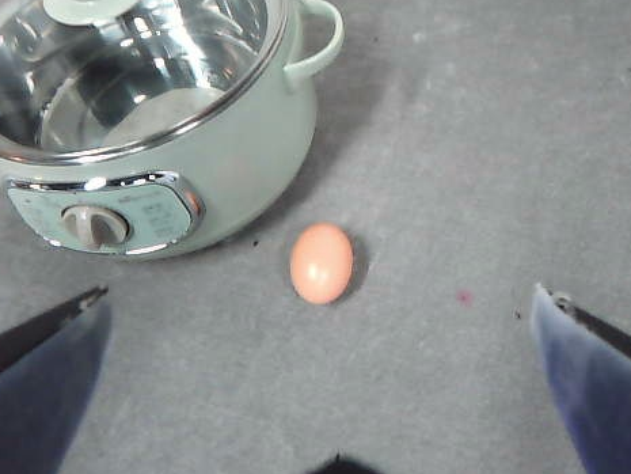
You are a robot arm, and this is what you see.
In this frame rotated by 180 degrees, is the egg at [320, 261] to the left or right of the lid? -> Left.
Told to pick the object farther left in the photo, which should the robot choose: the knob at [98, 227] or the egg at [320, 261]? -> The knob.
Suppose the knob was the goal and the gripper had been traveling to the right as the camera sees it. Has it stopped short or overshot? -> Overshot.
